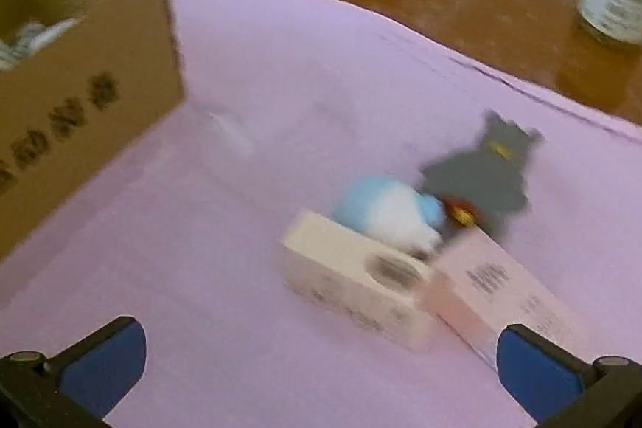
approx. length of the smaller box located at (335, 266) (m):
0.07
real distance the pink cloth located at (311, 93) to the smaller box located at (335, 266) (m):
0.17
camera-nearest of the pink cloth located at (311, 93) and the smaller box located at (335, 266):
smaller box
